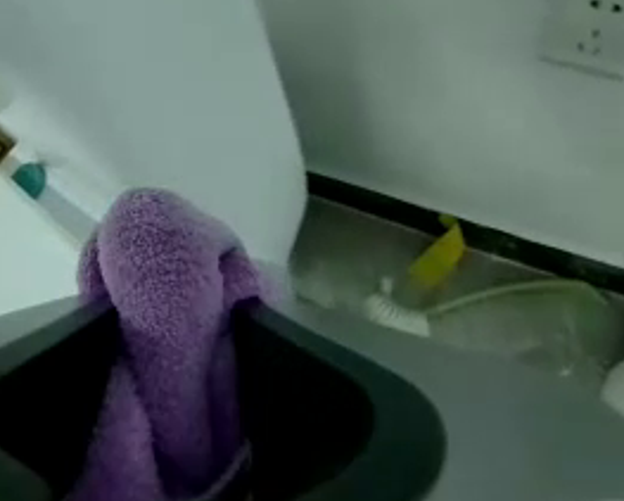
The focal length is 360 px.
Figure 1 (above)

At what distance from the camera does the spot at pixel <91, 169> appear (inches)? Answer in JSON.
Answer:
{"answer_in": 5.1}
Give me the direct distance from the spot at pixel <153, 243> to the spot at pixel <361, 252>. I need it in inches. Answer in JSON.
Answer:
{"answer_in": 23.5}
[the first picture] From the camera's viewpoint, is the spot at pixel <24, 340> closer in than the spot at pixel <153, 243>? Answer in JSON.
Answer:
{"answer": true}
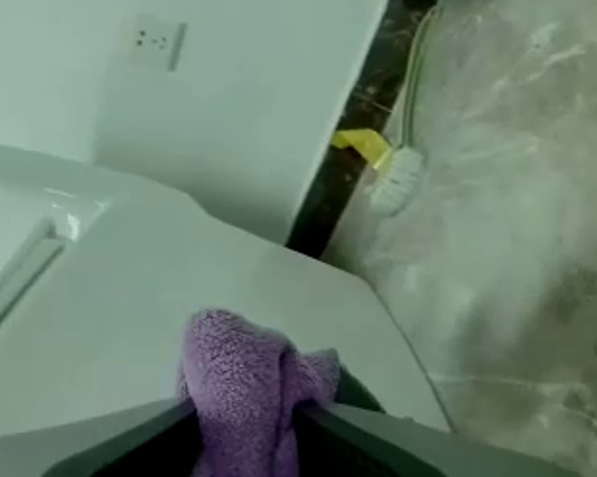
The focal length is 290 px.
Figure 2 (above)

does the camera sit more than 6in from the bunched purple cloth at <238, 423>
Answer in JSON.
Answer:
{"answer": false}
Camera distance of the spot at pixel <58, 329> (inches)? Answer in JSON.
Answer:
{"answer_in": 5.5}
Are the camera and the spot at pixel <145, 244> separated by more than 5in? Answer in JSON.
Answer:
{"answer": true}
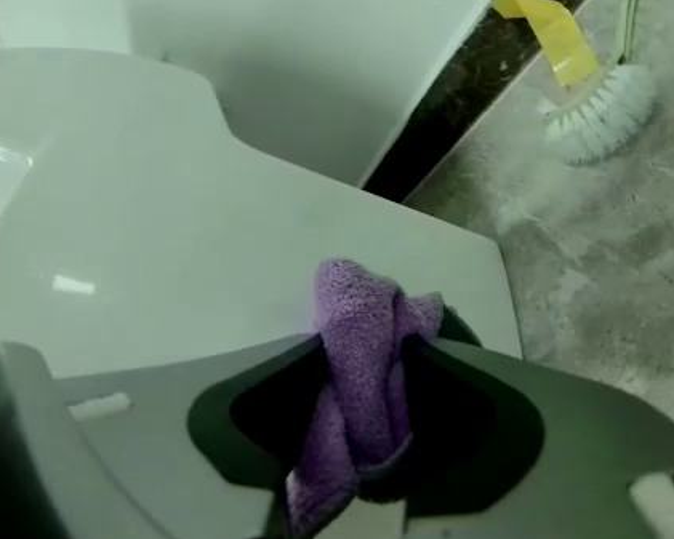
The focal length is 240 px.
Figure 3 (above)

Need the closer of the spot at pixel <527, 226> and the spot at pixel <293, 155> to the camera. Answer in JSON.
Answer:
{"answer": "spot at pixel <527, 226>"}
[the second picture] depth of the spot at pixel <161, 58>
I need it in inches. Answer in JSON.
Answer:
{"answer_in": 16.9}
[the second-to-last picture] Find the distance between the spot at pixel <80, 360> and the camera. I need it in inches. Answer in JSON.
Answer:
{"answer_in": 5.3}
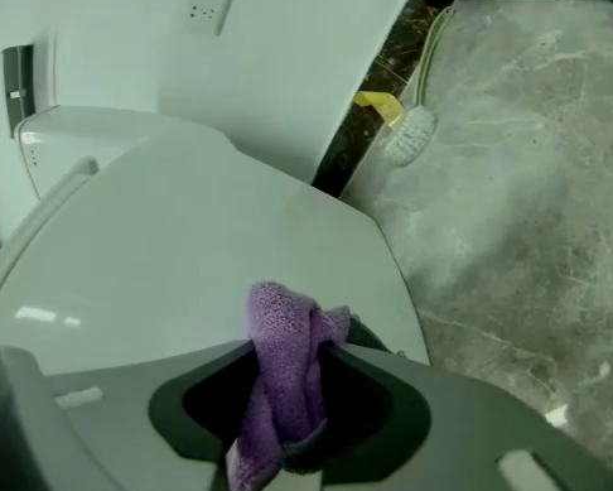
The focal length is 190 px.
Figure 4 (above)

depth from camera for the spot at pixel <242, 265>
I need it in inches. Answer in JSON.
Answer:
{"answer_in": 5.9}
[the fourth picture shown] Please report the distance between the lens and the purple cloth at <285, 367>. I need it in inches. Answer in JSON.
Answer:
{"answer_in": 3.1}
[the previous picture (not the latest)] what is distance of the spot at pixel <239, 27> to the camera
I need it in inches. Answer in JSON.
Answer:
{"answer_in": 7.7}
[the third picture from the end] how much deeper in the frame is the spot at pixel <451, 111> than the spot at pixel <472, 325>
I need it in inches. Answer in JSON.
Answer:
{"answer_in": 4.5}
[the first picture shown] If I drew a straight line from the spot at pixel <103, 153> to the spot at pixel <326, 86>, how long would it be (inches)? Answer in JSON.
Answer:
{"answer_in": 13.6}
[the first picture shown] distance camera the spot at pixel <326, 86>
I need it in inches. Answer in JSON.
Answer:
{"answer_in": 16.2}
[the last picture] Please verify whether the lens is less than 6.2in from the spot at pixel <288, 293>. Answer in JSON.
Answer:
{"answer": true}
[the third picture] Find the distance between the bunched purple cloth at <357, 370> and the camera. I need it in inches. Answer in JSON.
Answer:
{"answer_in": 3.5}
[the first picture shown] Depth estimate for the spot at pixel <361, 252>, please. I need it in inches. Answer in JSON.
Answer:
{"answer_in": 26.4}
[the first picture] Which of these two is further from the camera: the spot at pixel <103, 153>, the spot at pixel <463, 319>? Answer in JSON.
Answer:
{"answer": "spot at pixel <463, 319>"}
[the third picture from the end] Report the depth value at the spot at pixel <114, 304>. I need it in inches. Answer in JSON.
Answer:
{"answer_in": 7.2}
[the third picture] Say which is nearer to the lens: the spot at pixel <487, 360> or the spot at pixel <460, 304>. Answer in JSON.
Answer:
{"answer": "spot at pixel <487, 360>"}
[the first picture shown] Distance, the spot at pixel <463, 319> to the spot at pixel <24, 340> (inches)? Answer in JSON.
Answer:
{"answer_in": 24.9}
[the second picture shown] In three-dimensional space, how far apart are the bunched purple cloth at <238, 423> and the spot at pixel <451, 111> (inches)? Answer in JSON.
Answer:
{"answer_in": 18.5}
